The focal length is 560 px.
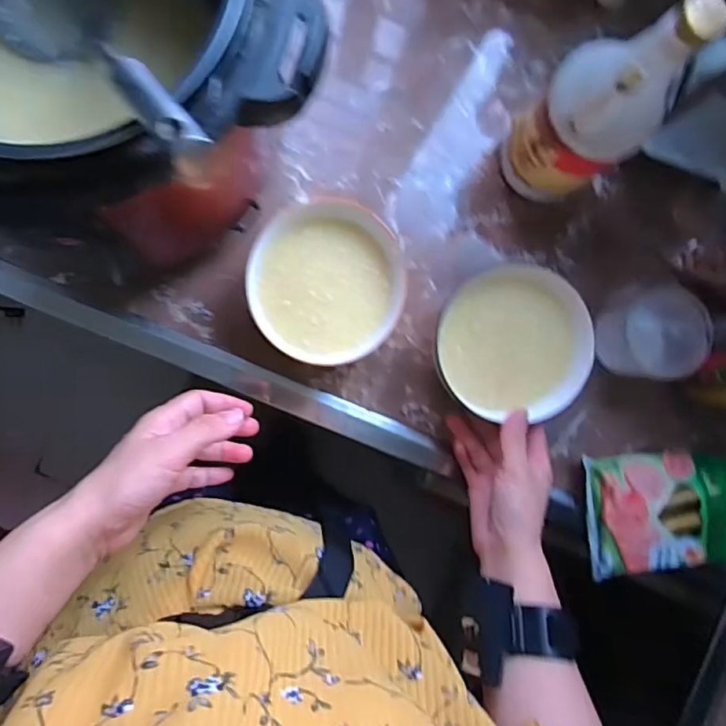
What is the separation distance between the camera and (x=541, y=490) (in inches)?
18.52

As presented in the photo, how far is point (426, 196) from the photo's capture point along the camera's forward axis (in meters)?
0.567

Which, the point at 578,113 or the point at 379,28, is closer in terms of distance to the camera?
the point at 578,113

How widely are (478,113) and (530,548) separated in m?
0.413

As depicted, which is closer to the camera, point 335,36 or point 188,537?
point 188,537

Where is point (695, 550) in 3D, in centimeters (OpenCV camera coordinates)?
(30.9, 18.0, 56.5)

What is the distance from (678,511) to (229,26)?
0.554m

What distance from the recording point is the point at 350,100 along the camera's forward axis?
565 mm

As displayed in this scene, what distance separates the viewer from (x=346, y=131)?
561 mm

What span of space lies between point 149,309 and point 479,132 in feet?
1.209

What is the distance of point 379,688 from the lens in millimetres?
284

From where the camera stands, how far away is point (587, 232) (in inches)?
23.65

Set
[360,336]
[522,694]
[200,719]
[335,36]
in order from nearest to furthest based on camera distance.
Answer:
[200,719]
[522,694]
[360,336]
[335,36]

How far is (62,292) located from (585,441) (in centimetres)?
54.0

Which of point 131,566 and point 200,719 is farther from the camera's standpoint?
point 131,566

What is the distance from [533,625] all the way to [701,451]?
0.996 ft

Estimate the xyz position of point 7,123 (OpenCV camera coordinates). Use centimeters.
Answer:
(-28.1, -18.7, 41.1)

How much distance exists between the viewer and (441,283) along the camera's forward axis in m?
0.568

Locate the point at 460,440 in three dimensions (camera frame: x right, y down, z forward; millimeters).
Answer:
(84, 73, 522)

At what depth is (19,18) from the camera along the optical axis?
15.94 inches

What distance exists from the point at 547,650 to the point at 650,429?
11.46 inches

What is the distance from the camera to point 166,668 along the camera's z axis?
239 mm

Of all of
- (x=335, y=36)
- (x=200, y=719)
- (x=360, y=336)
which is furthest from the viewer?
(x=335, y=36)
